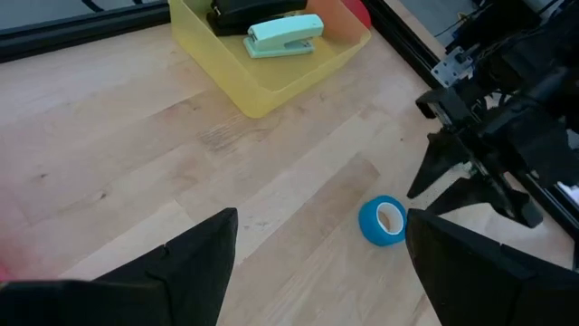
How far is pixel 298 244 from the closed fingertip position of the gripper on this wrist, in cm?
23.3

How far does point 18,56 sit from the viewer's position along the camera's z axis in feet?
0.95

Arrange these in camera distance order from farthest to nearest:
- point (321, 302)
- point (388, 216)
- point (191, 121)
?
1. point (388, 216)
2. point (191, 121)
3. point (321, 302)

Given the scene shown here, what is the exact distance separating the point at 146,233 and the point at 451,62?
0.68 metres

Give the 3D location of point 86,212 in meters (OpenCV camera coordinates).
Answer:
(-0.182, 0.041, 0.256)

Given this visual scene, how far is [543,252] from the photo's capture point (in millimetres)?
519

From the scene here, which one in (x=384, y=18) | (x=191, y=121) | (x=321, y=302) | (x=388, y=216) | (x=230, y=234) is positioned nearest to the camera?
(x=230, y=234)

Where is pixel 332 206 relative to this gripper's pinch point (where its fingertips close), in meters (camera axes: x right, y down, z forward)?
(0.042, 0.032, 0.265)

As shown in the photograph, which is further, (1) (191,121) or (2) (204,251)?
(1) (191,121)

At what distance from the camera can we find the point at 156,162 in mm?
305

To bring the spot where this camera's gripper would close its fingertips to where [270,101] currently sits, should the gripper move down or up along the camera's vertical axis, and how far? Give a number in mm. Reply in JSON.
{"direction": "up", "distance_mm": 96}

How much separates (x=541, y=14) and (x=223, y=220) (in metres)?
0.91

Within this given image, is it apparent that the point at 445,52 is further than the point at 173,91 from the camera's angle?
Yes

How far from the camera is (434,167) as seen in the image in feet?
1.04

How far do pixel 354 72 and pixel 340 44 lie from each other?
0.178ft

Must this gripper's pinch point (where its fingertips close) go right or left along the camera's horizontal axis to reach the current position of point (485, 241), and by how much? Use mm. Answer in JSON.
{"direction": "right", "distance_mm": 40}

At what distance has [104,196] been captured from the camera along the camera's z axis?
10.59 inches

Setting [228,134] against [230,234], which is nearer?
[230,234]

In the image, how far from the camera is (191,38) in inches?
14.07

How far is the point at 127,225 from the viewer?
0.874 ft

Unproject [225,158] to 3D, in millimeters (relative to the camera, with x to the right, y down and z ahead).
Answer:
(-77, -9, 341)

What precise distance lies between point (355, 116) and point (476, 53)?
17.07 inches

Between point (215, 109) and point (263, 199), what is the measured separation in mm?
129

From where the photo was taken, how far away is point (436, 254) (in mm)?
85

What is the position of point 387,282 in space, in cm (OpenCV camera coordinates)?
(11.8, 14.3, 35.8)

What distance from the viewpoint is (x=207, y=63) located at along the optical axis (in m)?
0.37

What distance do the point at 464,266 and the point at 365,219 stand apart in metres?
0.30
